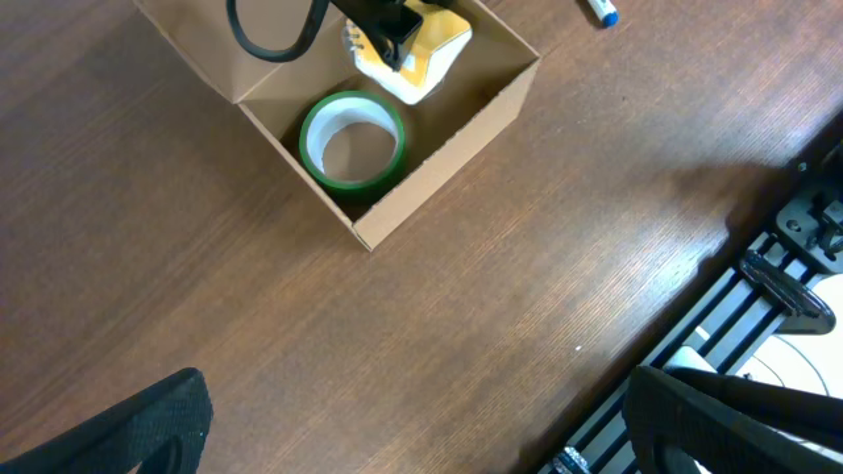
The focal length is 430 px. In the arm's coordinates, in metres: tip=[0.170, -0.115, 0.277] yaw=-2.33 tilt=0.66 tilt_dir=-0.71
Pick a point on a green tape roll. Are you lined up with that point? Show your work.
Green tape roll: at (349, 107)
Where the gripper would land if lowered straight down: (432, 340)
Offset right in the picture ≈ -0.075 m
Offset up in the picture ≈ 0.206 m
Picture right, in the arm's axes = (cos(yaw), sin(yaw)) = (cos(-2.33), sin(-2.33)) = (-0.688, -0.725)
Picture up, in the arm's axes = (-sin(yaw), cos(yaw)) = (0.725, -0.688)
Move = offset right × picture right + offset up × picture up = -0.075 × (-0.688, -0.725) + 0.206 × (0.725, -0.688) = (0.201, -0.087) m
New position = tip + move = (0.170, -0.115) + (0.201, -0.087) = (0.371, -0.202) m
Distance to move = √(0.201² + (-0.087)²) = 0.219 m
Lined up (within 0.02 m)? 0.219 ≥ 0.02, so no
